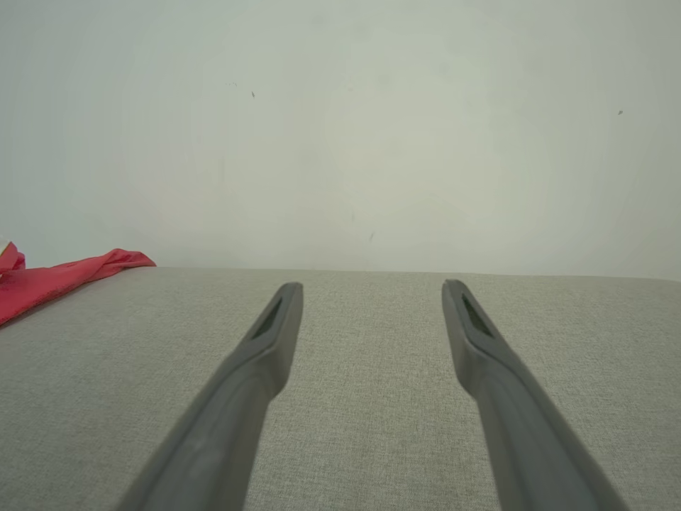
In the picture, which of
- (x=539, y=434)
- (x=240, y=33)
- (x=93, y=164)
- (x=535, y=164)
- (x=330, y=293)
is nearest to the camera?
(x=539, y=434)

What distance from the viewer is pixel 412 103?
0.555 metres

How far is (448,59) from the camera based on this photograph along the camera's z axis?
1.720 ft

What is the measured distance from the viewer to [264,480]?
0.693 feet

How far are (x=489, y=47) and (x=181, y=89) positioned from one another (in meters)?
0.508

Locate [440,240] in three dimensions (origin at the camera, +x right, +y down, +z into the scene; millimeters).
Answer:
(178, -28, 608)

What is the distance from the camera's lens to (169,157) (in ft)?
2.285

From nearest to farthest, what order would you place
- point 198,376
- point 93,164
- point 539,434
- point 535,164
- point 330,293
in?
point 539,434, point 198,376, point 330,293, point 535,164, point 93,164

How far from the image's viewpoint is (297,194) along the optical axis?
65.3 centimetres

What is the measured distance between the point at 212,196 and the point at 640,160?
730mm

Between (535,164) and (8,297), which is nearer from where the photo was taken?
(8,297)

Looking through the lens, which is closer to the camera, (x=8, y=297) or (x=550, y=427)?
(x=550, y=427)

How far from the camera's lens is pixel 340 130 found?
1.963 feet

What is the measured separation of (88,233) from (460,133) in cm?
78.1

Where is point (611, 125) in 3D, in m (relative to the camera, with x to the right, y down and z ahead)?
(0.405, -0.198, 0.485)

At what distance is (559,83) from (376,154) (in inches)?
11.54

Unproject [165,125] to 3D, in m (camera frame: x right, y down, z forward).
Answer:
(-0.310, -0.231, 0.679)

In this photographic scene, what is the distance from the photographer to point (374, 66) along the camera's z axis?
556 mm

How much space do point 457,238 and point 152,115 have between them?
586mm

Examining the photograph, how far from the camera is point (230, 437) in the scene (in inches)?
2.62

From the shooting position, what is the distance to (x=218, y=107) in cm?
64.2

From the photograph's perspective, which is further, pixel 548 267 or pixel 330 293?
pixel 548 267

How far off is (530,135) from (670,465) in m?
0.477
